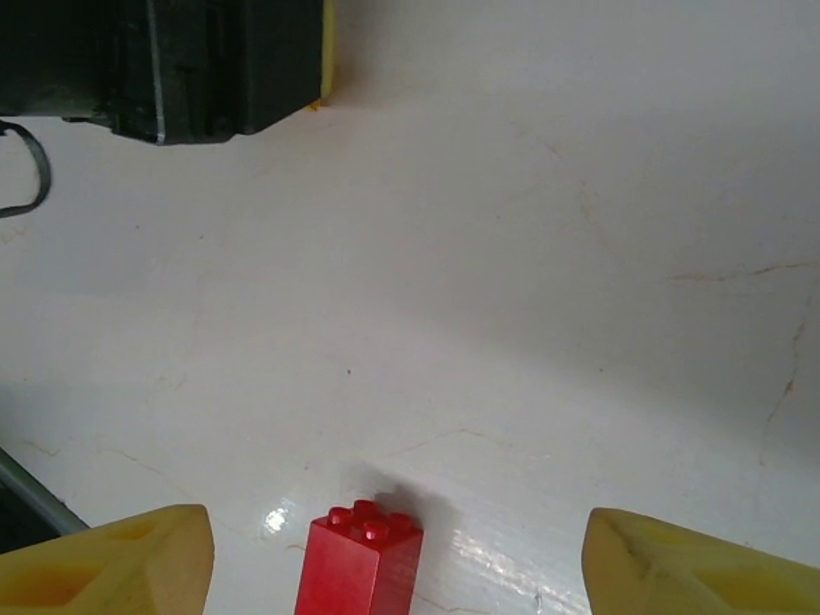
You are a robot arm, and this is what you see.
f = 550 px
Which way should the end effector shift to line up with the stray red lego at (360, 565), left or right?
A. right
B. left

B.

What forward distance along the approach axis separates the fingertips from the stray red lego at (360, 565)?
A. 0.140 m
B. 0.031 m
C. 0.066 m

C.

